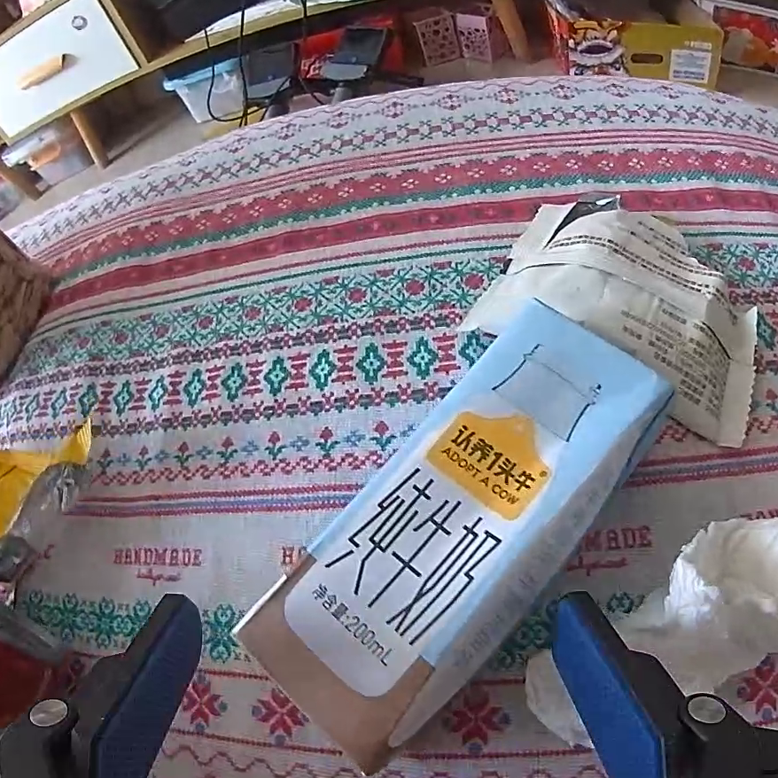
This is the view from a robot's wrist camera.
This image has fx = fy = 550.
The light blue milk carton measures 5 cm across.
The distance of the white wrapper at (641, 313) from the crumpled tissue at (747, 587) is about 9 cm.
In this image, the depth of the light blue milk carton is roughly 12 cm.
